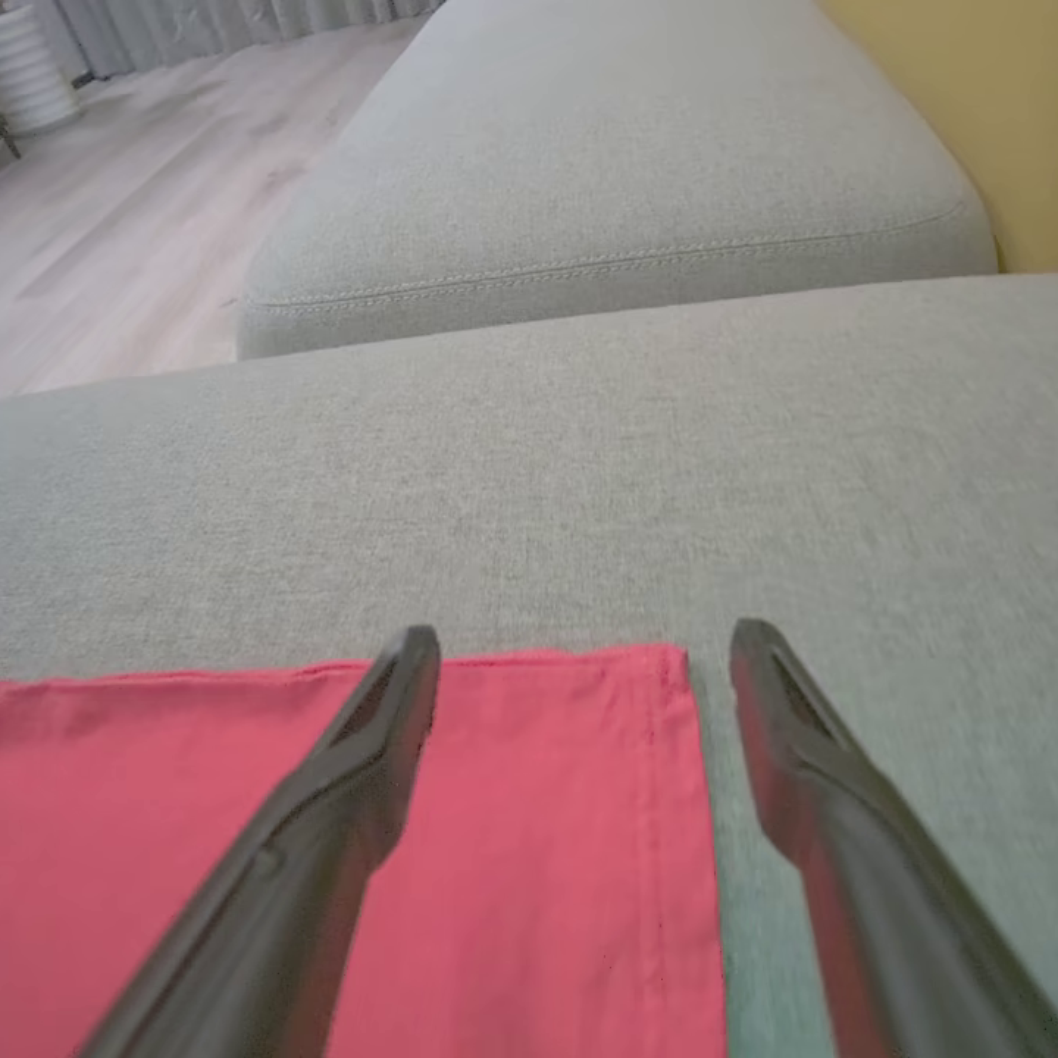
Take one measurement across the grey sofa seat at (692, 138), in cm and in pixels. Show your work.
Real size ≈ 49.5 cm
Opposite edges: (304, 184), (917, 113)
Size in pixels = √((917 − 304)² + (184 − 113)²) = 617 px
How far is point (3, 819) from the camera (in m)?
0.19
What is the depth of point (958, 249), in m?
0.47
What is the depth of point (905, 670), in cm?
19.2
